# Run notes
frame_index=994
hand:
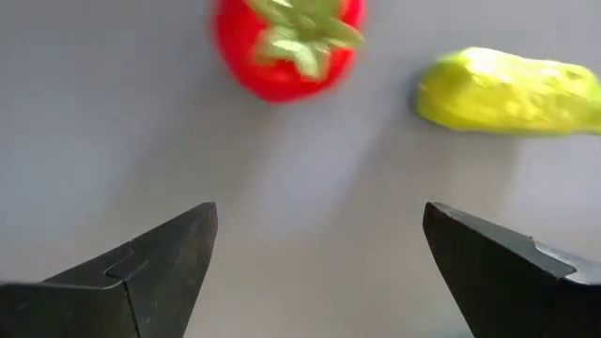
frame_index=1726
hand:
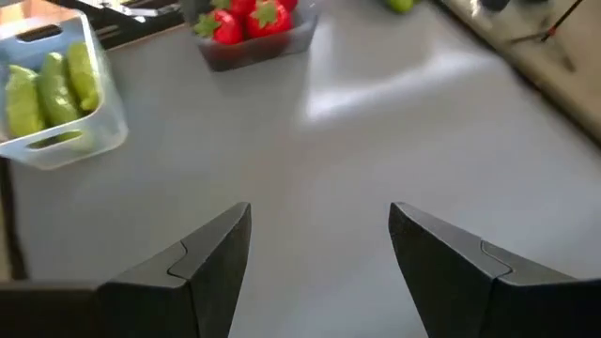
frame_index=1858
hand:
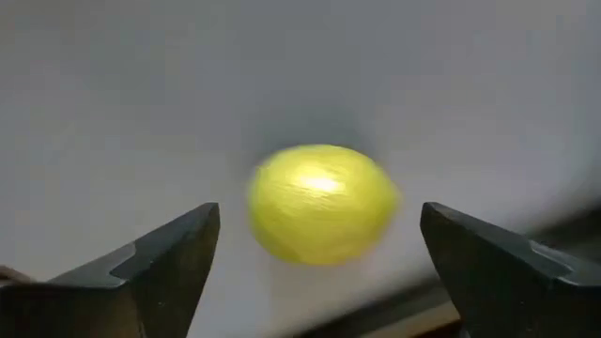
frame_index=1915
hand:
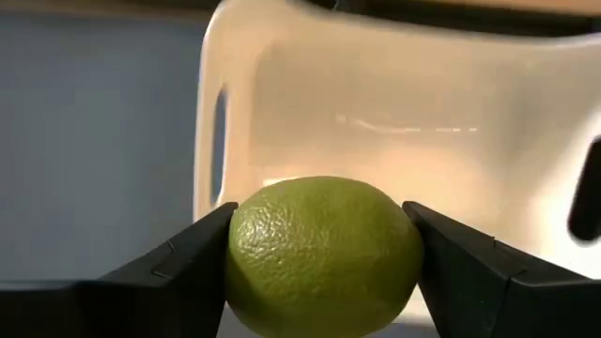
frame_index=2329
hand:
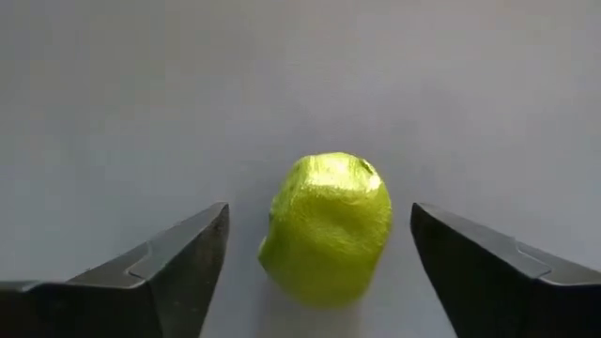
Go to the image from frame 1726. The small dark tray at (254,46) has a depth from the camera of 46.4 centimeters.
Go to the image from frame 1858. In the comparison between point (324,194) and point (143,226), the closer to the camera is point (324,194).
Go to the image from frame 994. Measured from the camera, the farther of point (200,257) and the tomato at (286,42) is the tomato at (286,42).
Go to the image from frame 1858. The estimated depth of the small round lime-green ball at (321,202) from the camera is 11.3 centimeters.
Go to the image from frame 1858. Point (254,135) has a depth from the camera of 13.3 centimeters.
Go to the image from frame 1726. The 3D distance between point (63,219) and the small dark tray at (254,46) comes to 35.9 centimeters.
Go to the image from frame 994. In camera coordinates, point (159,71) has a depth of 17.2 centimeters.
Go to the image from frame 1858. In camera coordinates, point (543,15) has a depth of 11.0 centimeters.
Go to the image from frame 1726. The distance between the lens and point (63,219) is 39.9 centimeters.
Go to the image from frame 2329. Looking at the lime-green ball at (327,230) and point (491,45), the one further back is point (491,45).
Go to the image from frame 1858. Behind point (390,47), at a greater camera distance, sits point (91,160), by 2.2 centimeters.
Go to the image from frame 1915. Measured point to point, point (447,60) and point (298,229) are 18.3 centimeters apart.
